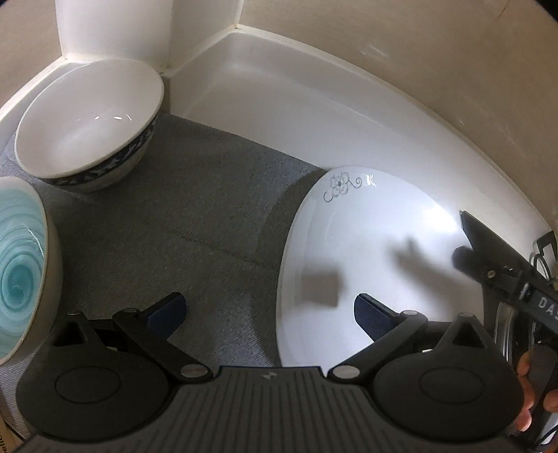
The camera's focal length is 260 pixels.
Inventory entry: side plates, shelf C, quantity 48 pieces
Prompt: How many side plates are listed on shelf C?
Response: The entry lists 48 pieces.

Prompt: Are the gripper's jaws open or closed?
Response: The gripper is open, with a wide gap between its two black jaws.

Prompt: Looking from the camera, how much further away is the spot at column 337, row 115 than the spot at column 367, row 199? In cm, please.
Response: 6.7 cm

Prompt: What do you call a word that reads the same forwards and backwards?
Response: It is called a palindrome.

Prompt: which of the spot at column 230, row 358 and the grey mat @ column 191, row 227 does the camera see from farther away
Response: the grey mat @ column 191, row 227

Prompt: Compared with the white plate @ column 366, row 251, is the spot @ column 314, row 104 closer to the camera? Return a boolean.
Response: false

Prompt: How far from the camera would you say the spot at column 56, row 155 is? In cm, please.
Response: 15.4 cm

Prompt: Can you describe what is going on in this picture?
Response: A black gripper is held over a dark grey surface where a dish with a small floral mark is lying. Two bowls or cups sit on the left, and a raised pale edge runs along the back. At the right, part of a hand can be seen next to some dark equipment.

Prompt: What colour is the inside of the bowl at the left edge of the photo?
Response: It is a pale blue-green.

